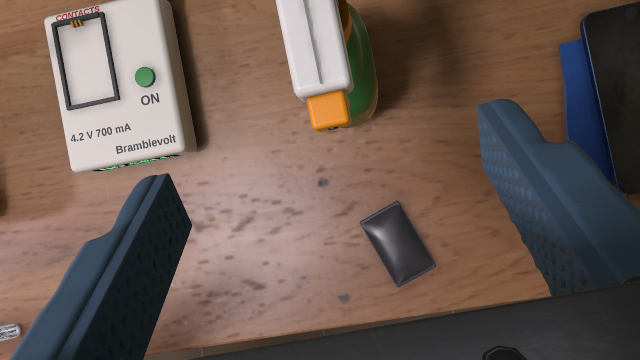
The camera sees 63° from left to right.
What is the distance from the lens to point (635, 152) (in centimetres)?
39.3

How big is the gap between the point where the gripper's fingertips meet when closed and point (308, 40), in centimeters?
7.9

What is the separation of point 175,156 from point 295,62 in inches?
10.56

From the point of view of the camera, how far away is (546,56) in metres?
0.41

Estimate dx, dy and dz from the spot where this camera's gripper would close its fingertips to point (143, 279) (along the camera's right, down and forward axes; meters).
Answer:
(-0.043, 0.027, -0.029)

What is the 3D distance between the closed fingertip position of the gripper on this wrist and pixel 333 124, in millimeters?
63

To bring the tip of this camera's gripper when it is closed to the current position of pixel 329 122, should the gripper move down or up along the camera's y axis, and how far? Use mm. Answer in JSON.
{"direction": "up", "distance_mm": 20}

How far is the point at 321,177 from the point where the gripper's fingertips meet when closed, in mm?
284

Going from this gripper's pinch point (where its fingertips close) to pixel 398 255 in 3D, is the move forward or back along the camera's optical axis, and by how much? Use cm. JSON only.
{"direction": "forward", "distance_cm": 26.9}

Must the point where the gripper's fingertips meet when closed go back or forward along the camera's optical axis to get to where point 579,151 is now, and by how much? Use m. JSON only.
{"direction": "back", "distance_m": 0.043}

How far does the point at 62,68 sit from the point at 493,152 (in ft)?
1.29

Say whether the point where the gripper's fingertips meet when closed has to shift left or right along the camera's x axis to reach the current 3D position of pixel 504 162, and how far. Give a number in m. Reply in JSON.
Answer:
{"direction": "right", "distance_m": 0.042}

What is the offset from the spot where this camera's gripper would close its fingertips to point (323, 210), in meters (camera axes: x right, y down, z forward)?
(0.002, 0.029, 0.284)

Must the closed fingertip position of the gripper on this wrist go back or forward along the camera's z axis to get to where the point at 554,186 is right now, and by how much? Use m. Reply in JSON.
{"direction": "back", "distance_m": 0.051}

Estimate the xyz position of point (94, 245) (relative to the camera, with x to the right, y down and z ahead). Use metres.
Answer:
(-0.054, 0.016, 0.125)

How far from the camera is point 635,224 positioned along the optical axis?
8.7 cm

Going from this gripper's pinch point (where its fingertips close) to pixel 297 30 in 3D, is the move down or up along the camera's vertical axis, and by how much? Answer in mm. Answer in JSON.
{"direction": "up", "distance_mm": 57}

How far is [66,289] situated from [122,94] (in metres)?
0.33

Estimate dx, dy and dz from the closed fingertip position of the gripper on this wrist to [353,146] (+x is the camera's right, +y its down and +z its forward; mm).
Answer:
(26, -24, 280)

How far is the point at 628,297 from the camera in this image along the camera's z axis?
6.0 cm
